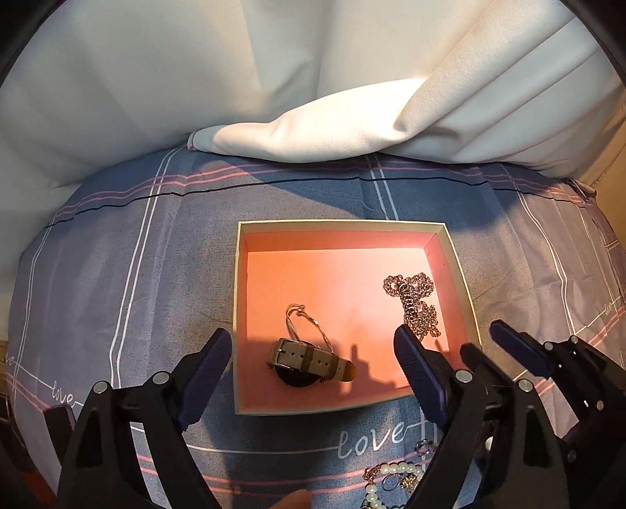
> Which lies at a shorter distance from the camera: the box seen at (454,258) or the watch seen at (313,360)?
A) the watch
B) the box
A
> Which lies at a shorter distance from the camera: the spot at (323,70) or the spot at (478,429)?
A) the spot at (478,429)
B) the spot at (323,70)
A
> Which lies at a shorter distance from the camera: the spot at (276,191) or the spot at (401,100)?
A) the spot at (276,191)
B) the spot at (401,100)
B
